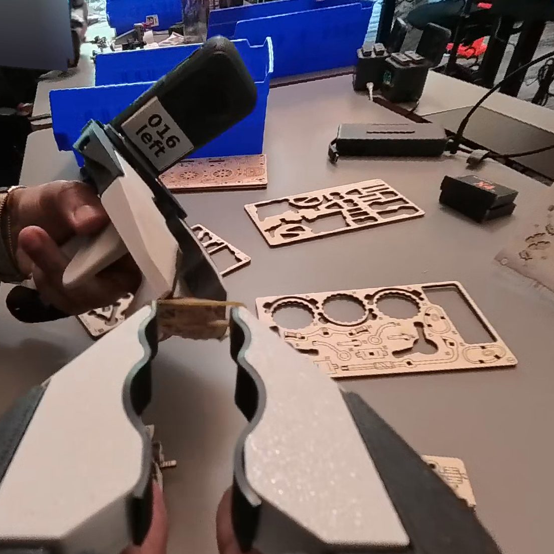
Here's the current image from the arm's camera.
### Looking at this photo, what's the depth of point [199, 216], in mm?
Depth: 467 millimeters.

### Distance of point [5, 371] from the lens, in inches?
10.6 inches or so.

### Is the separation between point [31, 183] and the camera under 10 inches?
No

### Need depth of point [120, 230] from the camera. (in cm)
The camera is 16.5 centimeters from point [120, 230].

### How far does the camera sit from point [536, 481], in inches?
Roughly 9.2 inches.

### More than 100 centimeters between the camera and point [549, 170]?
No

